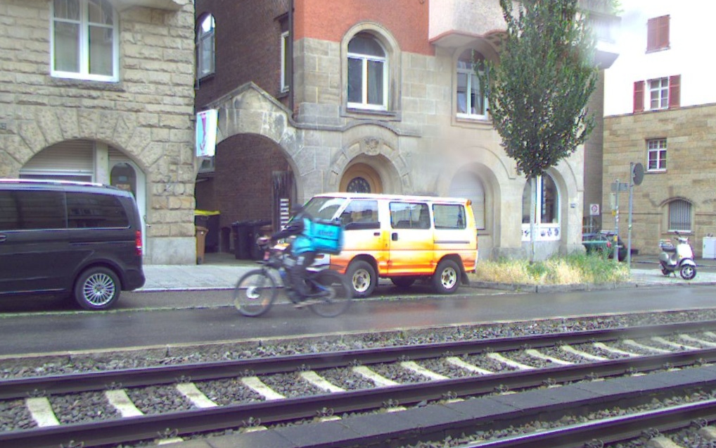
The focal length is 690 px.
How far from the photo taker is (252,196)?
20193mm

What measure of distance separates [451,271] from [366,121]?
5.82 metres

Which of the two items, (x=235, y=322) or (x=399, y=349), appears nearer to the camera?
(x=399, y=349)

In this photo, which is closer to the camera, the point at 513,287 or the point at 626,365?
the point at 626,365

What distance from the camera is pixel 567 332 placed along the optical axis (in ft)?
31.4

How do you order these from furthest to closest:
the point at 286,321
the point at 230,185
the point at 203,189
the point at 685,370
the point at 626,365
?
the point at 203,189
the point at 230,185
the point at 286,321
the point at 626,365
the point at 685,370

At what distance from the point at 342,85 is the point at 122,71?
5848mm

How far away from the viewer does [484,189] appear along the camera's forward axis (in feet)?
71.9

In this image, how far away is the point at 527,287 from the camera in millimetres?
15565

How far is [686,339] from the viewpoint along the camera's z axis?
9987 mm

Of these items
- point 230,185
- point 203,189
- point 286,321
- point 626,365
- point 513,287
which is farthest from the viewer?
point 203,189

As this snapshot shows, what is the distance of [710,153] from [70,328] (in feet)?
118

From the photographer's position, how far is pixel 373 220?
44.1 ft

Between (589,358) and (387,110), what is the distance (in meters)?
12.8

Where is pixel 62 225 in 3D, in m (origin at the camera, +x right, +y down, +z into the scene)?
(-4.41, 0.02, 10.10)

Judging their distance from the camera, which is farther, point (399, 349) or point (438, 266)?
point (438, 266)

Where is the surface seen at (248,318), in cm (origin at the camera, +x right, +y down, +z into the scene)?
(-161, 132, 1000)

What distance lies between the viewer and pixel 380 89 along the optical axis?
1953cm

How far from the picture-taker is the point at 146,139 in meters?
15.5

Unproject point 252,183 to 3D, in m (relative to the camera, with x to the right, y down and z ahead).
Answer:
(-3.12, -1.14, 20.17)

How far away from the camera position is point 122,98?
15.2 metres

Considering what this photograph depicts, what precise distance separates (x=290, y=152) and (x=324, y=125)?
1252 mm

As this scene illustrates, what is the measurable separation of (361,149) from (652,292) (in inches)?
317
